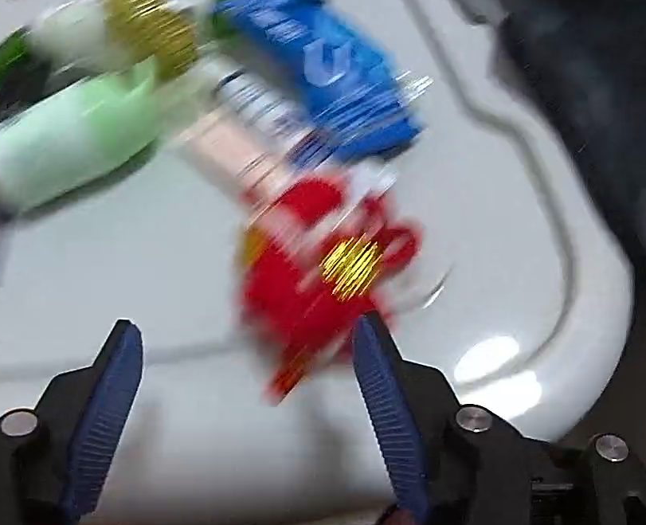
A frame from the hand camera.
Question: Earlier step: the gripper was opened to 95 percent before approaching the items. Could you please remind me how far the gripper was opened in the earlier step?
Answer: The gripper was opened to 95 percent.

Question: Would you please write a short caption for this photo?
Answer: A gripper reaches toward a cluster of small colourful items on a glossy white surface.

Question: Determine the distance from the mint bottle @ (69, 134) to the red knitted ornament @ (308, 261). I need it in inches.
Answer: roughly 5.0 in

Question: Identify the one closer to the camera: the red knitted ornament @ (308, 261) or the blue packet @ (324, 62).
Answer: the red knitted ornament

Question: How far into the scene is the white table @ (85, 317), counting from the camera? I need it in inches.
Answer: roughly 7.8 in

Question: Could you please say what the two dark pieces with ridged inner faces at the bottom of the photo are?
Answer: They are the two fingers of a gripper.

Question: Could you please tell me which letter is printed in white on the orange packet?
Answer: The packet is blue; it shows a U.

